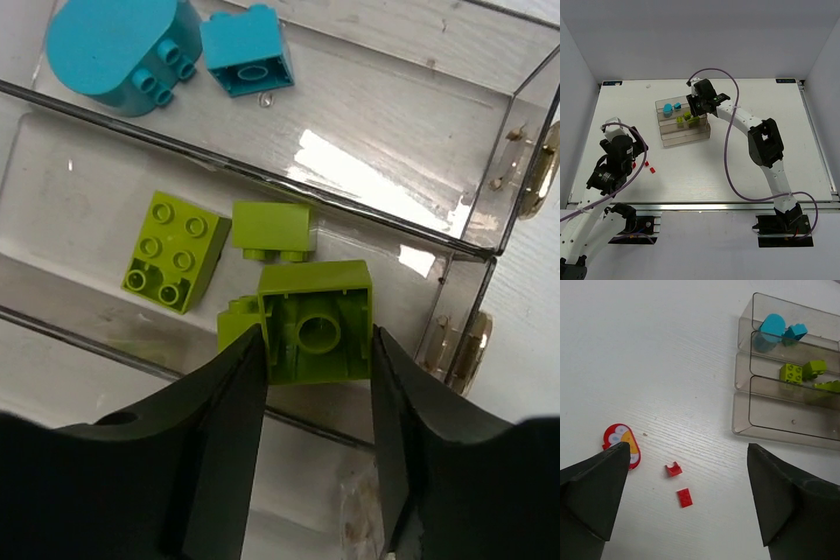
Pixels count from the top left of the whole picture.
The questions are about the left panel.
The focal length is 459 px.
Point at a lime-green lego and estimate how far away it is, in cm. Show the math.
Location: (316, 306)
Edge pixels: (313, 262), (319, 381)
Size in pixels = √((319 - 313)² + (381 - 262)²) = 119 px
Real size ≈ 3.7 cm
Depth = focal length · real size / size in pixels = 459 · 3.7 / 119 = 14.3 cm
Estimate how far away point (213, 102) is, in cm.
21.7
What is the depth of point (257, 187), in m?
0.218
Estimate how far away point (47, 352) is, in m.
0.232
